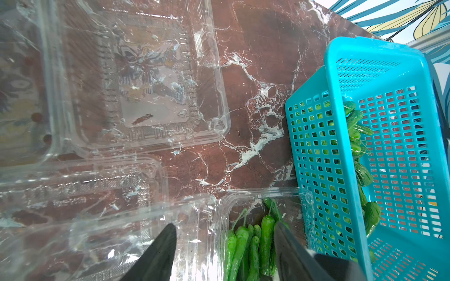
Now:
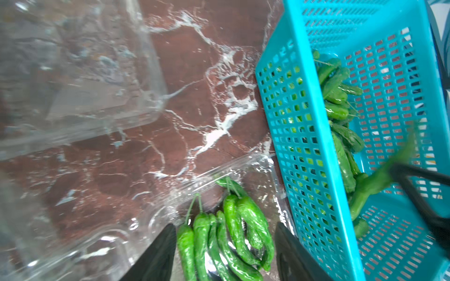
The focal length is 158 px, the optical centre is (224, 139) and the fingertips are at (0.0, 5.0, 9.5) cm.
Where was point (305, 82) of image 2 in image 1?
[337, 124]
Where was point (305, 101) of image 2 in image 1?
[334, 139]
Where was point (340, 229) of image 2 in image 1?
[358, 250]
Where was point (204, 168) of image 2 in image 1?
[238, 182]
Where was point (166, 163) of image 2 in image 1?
[209, 173]
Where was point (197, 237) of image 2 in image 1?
[238, 245]
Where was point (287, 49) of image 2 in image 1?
[321, 96]
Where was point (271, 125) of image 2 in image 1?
[295, 152]
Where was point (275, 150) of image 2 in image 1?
[296, 174]
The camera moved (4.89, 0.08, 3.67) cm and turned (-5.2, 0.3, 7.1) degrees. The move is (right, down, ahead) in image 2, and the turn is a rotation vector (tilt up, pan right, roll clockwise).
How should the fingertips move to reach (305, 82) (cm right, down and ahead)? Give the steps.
In image 1: (337, 124)
Lens distortion: small
Corrected for the turn = (337, 124) rotated by (5.2, -0.3, -7.1) degrees = (334, 95)
Disparity in x = 334 - 305 = 29 px
Pixels from centre = 334 - 224 = 110 px
Depth = (focal length × move right - pixels from centre × move ahead) / disparity = (158 × 4.89 - 110 × 3.67) / 29 = (772.62 - 403.7) / 29 = 368.92 / 29 = 12.7 cm
Right of the camera ≈ 6.5 cm
Down from the camera ≈ -4.3 cm
From the fingertips = (right, down, depth) - fingertips = (6.5, -4.3, 12.7) - (0.0, 5.0, 9.5) = (6.5, -9.3, 3.2) cm
Between the fingers? no
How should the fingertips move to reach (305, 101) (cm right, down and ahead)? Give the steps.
In image 1: (334, 139)
Lens distortion: small
Corrected for the turn = (334, 139) rotated by (5.2, -0.3, -7.1) degrees = (332, 111)
Disparity in x = 332 - 305 = 27 px
Pixels from centre = 332 - 224 = 108 px
Depth = (focal length × move right - pixels from centre × move ahead) / disparity = (158 × 4.89 - 108 × 3.67) / 27 = (772.62 - 396.36) / 27 = 376.26 / 27 = 13.9 cm
Right of the camera ≈ 7.1 cm
Down from the camera ≈ -3.2 cm
From the fingertips = (right, down, depth) - fingertips = (7.1, -3.2, 13.9) - (0.0, 5.0, 9.5) = (7.1, -8.2, 4.4) cm
Between the fingers? no
